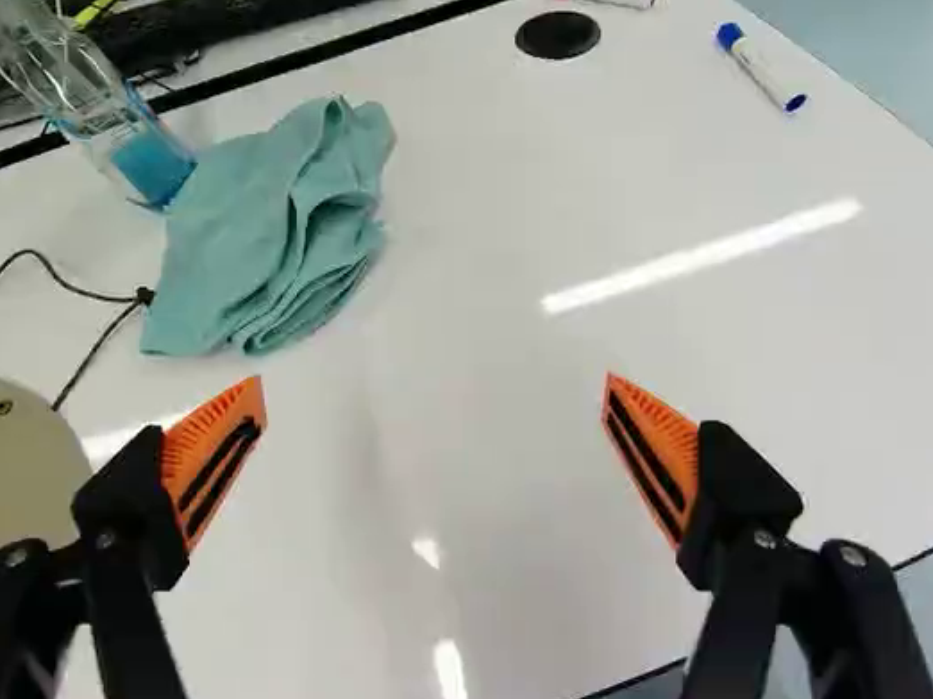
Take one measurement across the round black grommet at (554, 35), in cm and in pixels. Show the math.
True size: about 8.9 cm
Opposite edges: (515, 35), (599, 35)
Apparent size = 599 - 515 = 84 px
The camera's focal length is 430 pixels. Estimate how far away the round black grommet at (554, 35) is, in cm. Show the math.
Distance = focal length * true size / apparent size = 430 * 8.9 / 84 = 45.6 cm
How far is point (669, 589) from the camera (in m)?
0.216
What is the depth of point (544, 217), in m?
0.347
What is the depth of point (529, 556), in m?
0.232
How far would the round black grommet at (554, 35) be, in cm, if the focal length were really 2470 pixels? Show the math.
Distance = focal length * true size / apparent size = 2470 * 8.9 / 84 = 261.7 cm
